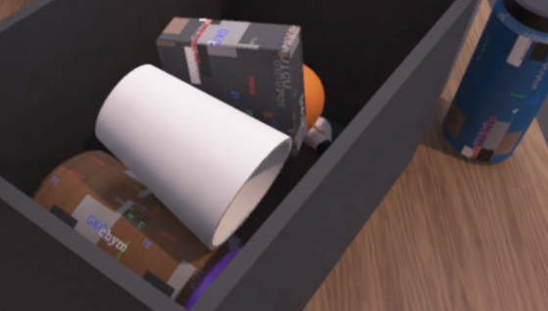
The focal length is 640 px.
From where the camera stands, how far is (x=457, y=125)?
1.753 feet

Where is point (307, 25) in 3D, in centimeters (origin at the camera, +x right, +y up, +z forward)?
(2.6, 10.3, 50.8)

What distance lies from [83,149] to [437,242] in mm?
273

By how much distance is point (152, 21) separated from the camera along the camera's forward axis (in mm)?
461

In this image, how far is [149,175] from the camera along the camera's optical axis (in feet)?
1.116

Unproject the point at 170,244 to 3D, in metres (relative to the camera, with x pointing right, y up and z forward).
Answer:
(-0.059, -0.051, 0.361)

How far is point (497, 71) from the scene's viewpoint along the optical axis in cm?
47.9

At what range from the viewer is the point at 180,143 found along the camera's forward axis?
329mm

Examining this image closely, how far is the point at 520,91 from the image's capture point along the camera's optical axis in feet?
1.579

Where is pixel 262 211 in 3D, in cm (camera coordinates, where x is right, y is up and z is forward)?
(-0.9, -4.2, 48.7)

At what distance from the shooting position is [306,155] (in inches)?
20.81

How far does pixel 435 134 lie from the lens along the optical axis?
1.853 feet

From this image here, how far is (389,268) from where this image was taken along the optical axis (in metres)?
0.470
